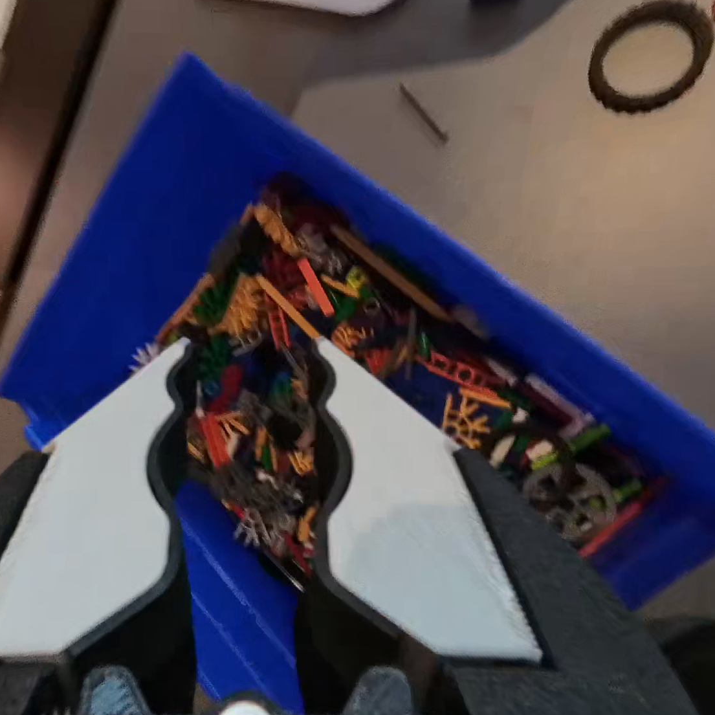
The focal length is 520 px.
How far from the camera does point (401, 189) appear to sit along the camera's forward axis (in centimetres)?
31.1

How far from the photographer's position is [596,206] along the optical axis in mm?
282

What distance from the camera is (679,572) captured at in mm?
216

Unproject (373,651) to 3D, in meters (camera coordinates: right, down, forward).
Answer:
(0.001, 0.039, 0.067)

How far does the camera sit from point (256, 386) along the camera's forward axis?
12.75 inches

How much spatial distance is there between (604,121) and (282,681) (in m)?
0.310

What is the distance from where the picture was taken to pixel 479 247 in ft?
0.971

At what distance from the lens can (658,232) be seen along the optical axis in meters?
0.274

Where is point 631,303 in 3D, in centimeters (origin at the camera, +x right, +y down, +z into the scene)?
(12.0, -2.2, 27.5)

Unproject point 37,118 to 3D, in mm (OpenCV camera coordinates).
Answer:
(-268, -197, 405)

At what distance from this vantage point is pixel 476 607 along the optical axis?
0.069m

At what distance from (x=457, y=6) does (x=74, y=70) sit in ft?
0.944

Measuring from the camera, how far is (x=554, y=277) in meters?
0.285

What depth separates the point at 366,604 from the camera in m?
0.067
